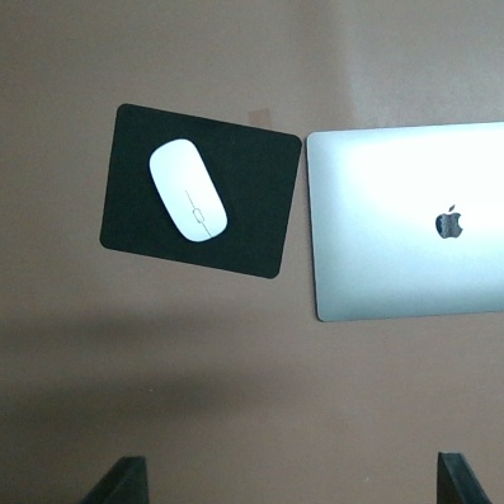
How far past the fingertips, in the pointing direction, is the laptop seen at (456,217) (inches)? Approx. 15.4 inches.
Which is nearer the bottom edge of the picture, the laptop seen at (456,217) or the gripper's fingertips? The gripper's fingertips are closer to the bottom edge than the laptop seen at (456,217).
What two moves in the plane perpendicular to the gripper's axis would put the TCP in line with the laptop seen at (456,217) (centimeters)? To line the gripper up with the laptop seen at (456,217) in its own frame, it should move 15.4 centimeters right and 9.7 centimeters up.
